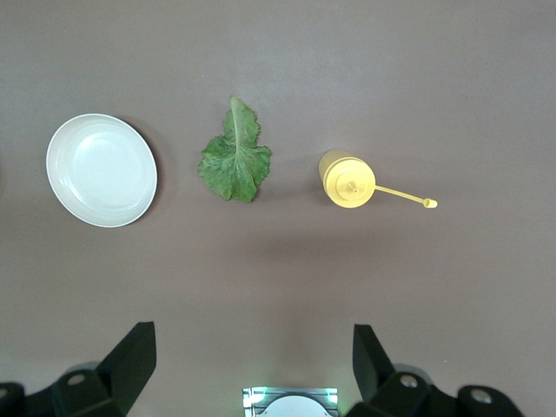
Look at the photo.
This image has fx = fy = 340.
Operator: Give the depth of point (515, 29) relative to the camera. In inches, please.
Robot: 20
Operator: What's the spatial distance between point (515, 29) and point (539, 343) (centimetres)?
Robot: 56
